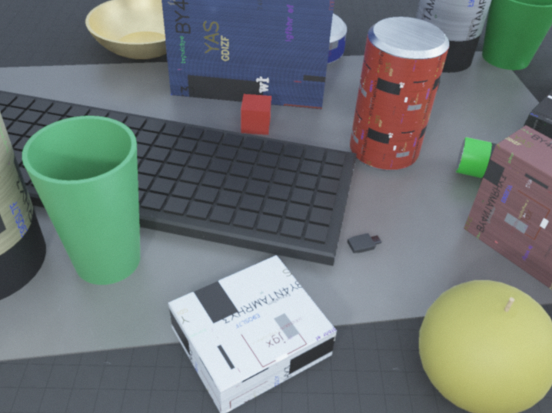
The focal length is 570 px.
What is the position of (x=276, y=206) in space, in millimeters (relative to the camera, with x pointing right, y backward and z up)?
(0, -461, 0)

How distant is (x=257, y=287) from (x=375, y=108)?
0.195 m

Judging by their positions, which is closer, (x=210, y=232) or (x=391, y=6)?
(x=210, y=232)

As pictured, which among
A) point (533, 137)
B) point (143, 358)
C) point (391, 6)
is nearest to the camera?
point (143, 358)

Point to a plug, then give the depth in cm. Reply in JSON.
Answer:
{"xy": [363, 242], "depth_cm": 45.2}

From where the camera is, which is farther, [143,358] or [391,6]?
[391,6]

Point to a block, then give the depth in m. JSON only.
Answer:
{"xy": [255, 114], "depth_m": 0.542}

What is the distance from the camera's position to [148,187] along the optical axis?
1.556 ft

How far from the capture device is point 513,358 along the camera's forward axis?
0.312 metres

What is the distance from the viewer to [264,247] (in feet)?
1.449

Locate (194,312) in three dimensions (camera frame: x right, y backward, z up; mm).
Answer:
(-52, -369, -68)

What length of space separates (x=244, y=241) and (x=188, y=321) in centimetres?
9.6

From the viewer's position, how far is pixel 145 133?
1.715 ft

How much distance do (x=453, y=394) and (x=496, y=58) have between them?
1.524 ft

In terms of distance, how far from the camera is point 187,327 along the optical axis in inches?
14.18

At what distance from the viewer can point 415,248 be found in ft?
1.501

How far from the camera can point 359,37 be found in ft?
2.343

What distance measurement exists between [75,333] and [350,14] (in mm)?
557

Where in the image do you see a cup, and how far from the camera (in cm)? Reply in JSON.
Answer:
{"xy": [519, 20], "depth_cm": 62.0}

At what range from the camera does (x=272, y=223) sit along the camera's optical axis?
448mm
